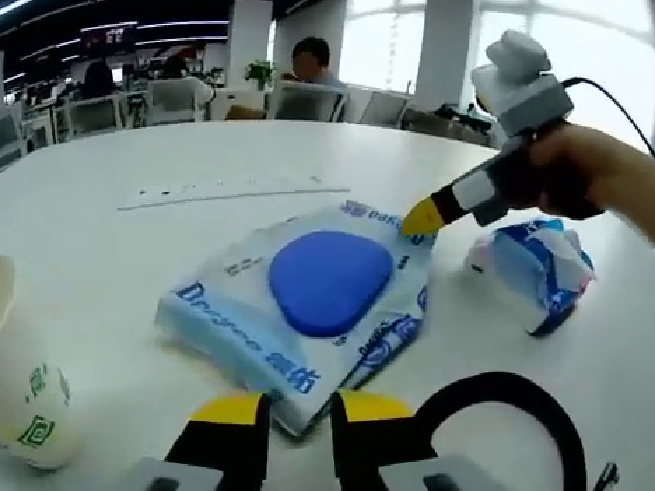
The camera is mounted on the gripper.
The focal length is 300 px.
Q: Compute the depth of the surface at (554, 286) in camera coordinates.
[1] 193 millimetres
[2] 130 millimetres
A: [1] 193 millimetres
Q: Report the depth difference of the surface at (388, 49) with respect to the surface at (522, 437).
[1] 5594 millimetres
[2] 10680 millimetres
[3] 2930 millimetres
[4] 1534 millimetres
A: [3] 2930 millimetres
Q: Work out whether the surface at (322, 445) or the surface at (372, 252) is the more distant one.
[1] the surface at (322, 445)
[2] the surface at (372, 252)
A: [2] the surface at (372, 252)
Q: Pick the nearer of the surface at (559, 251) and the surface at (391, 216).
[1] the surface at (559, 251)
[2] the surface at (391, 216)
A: [1] the surface at (559, 251)
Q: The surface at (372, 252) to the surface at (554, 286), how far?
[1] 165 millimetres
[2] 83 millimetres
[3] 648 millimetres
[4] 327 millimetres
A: [1] 165 millimetres
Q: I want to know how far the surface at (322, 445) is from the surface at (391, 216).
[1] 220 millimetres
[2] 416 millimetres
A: [1] 220 millimetres
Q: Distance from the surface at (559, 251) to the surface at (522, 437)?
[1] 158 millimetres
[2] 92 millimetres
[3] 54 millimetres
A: [1] 158 millimetres
